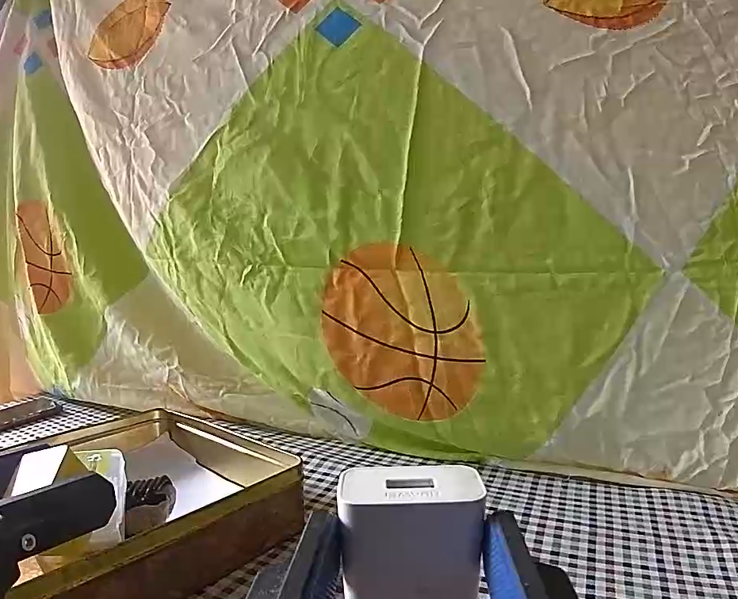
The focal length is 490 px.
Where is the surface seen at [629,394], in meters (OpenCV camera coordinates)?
(0.230, 0.077, 0.381)

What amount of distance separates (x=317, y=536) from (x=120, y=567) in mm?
171

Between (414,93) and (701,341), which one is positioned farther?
(414,93)

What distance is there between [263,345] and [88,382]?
27.4 cm

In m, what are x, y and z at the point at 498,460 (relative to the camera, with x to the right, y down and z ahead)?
(0.122, 0.150, 0.430)

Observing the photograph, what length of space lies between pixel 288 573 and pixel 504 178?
384mm

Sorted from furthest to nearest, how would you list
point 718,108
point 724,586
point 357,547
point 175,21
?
1. point 175,21
2. point 718,108
3. point 724,586
4. point 357,547

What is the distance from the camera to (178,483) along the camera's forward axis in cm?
36.4

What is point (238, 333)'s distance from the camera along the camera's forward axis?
499 millimetres

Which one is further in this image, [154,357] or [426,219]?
[154,357]

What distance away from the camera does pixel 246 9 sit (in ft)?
1.552

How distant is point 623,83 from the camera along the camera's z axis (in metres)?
0.374

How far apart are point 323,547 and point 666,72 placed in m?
0.476

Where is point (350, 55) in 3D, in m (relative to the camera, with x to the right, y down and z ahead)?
(-0.022, -0.244, 0.442)

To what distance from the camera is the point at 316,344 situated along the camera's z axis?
46.0 centimetres

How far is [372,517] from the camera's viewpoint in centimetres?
10.6

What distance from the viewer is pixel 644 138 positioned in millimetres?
371

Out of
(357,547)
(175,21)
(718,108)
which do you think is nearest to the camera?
(357,547)

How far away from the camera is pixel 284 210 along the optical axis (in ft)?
1.521

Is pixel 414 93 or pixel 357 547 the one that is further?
pixel 414 93

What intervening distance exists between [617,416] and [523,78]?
318mm

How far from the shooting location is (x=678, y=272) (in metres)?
0.365

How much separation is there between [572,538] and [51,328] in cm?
65.6
